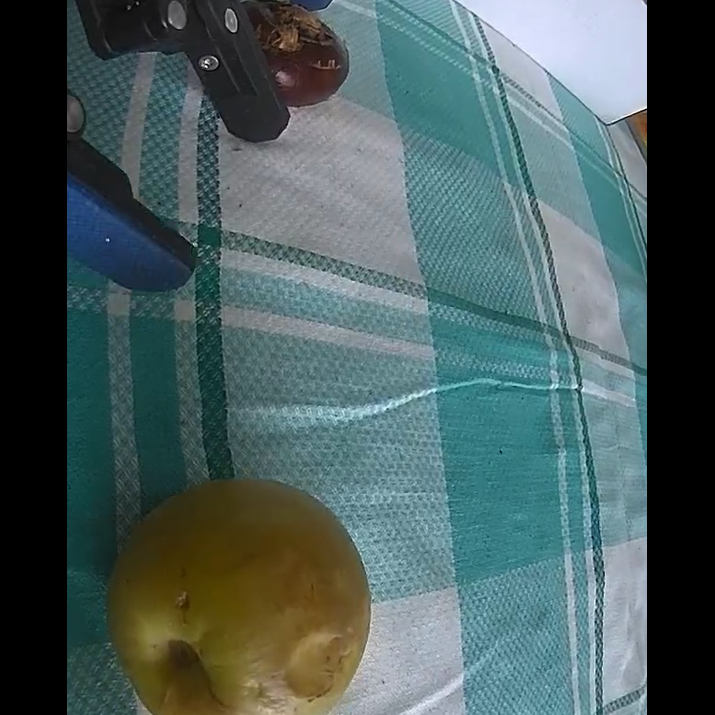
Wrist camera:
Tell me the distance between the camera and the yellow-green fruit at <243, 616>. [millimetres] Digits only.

78

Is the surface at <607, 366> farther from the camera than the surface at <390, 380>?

yes

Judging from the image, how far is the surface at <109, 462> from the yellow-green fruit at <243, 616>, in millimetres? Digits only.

50

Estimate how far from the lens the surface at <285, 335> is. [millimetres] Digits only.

150

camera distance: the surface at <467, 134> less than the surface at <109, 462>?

no

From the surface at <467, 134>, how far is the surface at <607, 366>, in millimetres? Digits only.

137

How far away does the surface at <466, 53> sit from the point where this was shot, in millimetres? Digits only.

291

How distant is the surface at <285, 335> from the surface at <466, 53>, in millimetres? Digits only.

237

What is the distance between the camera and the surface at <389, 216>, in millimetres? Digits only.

196

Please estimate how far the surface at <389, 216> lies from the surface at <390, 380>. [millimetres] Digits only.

63

